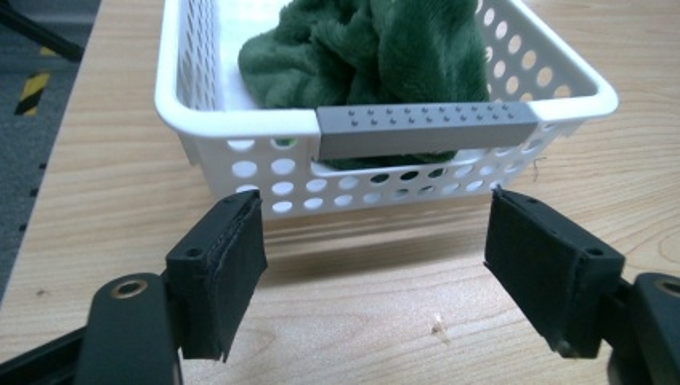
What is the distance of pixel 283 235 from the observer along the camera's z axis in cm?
16.7

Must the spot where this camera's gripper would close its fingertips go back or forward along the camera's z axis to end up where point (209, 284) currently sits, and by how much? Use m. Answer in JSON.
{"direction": "back", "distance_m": 0.047}

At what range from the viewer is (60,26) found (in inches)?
44.37

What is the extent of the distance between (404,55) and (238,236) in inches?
3.64

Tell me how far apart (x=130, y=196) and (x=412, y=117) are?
0.138 metres

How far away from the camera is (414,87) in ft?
0.442

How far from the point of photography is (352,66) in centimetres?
16.7

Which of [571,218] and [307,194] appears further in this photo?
[571,218]

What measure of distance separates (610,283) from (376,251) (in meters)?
0.107

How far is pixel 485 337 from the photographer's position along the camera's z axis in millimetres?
150

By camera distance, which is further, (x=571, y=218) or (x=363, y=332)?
(x=571, y=218)

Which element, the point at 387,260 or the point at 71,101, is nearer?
the point at 387,260

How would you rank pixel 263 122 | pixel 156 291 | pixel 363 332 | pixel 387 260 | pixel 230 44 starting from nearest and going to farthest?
pixel 156 291, pixel 263 122, pixel 363 332, pixel 387 260, pixel 230 44

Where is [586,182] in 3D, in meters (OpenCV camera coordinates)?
(0.154, -0.007, 0.217)

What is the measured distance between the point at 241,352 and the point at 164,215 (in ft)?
0.242

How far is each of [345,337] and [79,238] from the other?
0.405ft

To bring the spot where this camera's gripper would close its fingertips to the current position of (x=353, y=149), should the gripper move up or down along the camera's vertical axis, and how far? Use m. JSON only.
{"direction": "up", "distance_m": 0.021}

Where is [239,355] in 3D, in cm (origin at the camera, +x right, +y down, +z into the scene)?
(-3.9, 6.3, 13.4)

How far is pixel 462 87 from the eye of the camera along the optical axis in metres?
0.143

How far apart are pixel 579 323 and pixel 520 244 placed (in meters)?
0.021

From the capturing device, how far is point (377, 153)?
11.9cm

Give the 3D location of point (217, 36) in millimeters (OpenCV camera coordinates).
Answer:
(-88, -112, 247)

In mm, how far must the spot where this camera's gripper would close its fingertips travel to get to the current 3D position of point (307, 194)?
44

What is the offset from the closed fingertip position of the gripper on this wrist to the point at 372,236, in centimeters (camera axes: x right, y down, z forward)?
(0.7, 1.4, 5.9)

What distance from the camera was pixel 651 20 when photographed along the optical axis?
38.9 centimetres

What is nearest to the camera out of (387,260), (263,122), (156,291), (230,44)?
(156,291)

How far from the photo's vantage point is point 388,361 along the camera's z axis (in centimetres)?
13.9
